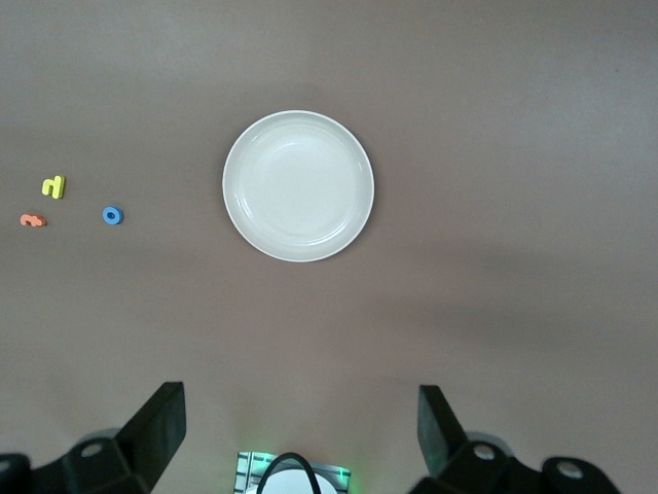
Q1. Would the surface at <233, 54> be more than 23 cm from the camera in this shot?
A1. Yes

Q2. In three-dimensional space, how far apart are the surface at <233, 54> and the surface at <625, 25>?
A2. 47.8 cm

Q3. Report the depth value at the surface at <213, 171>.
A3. 54.6 cm

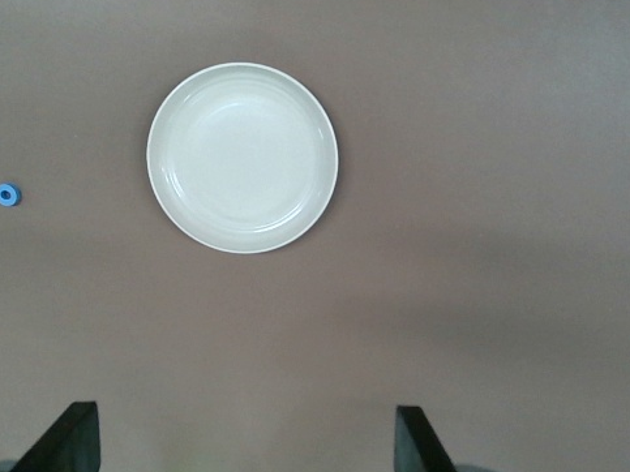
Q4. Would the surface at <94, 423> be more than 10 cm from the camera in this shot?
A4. Yes

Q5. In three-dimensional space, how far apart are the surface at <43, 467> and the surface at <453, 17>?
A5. 52.0 cm

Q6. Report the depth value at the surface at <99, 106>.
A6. 52.6 cm

